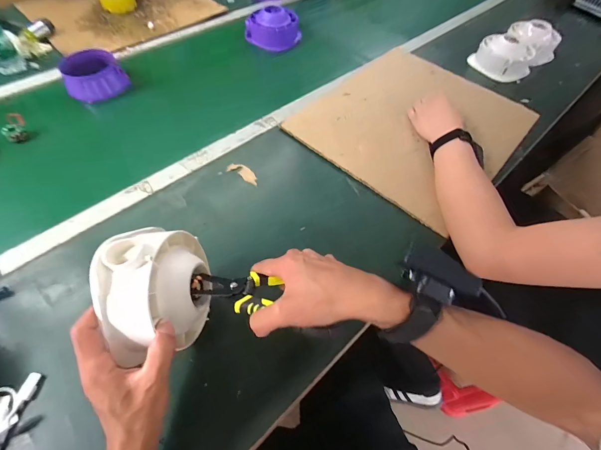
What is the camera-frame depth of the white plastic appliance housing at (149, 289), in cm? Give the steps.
Opposite edges: (142, 228), (142, 364)
Actual span across the view ≈ 14.7 cm
Span in pixels = 364 - 228 = 136 px
Focal length ≈ 300 px
Distance from the camera = focal length · actual span / span in pixels = 300 · 14.7 / 136 = 32.4 cm
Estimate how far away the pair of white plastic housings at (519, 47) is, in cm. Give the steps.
Opposite edges: (477, 71), (551, 25)
Actual span across the view ≈ 21.2 cm
Span in pixels = √((551 - 477)² + (71 - 25)²) = 87 px
Distance from the camera = focal length · actual span / span in pixels = 300 · 21.2 / 87 = 73.1 cm
